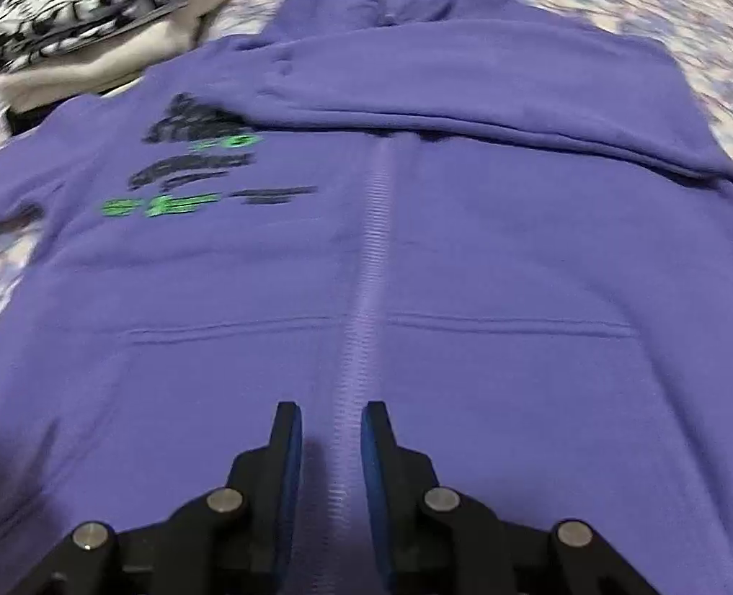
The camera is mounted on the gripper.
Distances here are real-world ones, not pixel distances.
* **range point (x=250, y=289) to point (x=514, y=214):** 13.7 centimeters
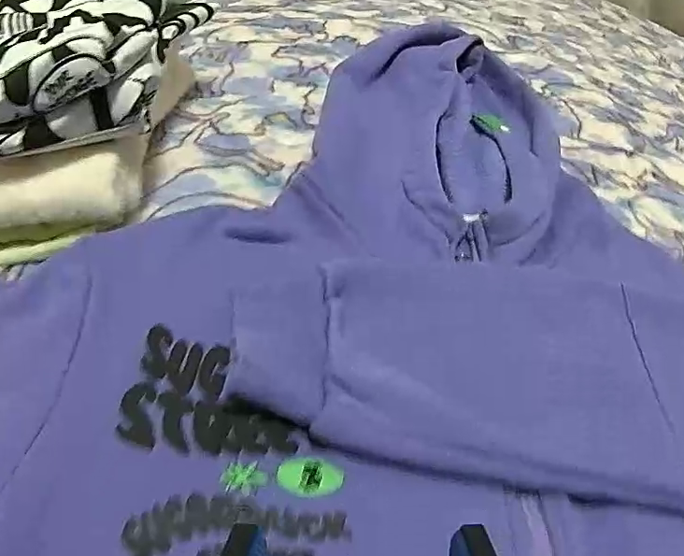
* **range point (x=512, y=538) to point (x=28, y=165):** 34.1 centimeters
